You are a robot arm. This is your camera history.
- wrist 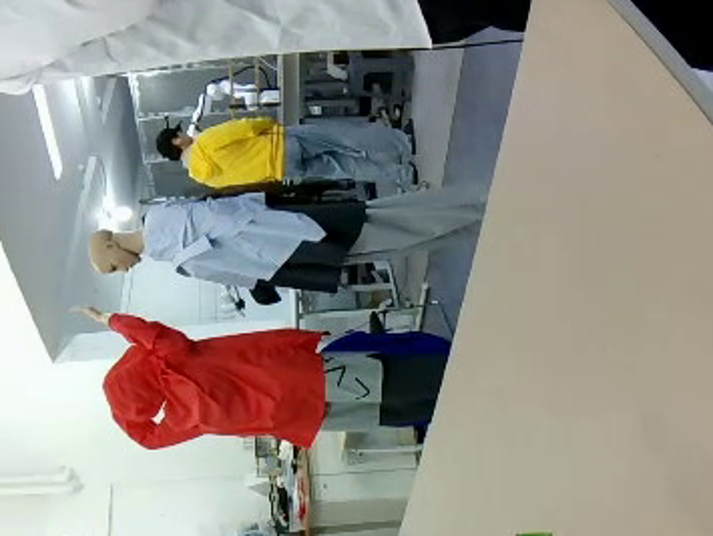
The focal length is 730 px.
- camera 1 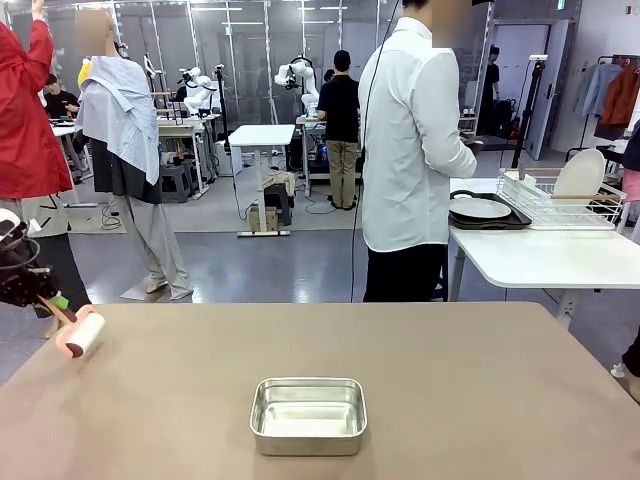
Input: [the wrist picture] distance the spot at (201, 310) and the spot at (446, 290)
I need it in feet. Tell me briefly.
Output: approx 5.9 feet
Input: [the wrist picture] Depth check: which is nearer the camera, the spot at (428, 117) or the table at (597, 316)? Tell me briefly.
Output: The table at (597, 316) is in front.
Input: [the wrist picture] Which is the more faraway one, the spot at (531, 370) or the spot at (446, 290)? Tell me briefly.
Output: the spot at (446, 290)
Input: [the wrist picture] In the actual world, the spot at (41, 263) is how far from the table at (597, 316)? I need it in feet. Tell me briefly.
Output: Around 13.7 feet, point to point.
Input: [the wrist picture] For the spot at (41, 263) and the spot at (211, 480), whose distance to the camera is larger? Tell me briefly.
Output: That's the spot at (211, 480).
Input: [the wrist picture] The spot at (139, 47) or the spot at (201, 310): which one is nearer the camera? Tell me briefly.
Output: The spot at (139, 47).
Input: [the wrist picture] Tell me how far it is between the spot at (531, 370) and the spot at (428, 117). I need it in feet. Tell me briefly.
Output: 11.8 feet or so.
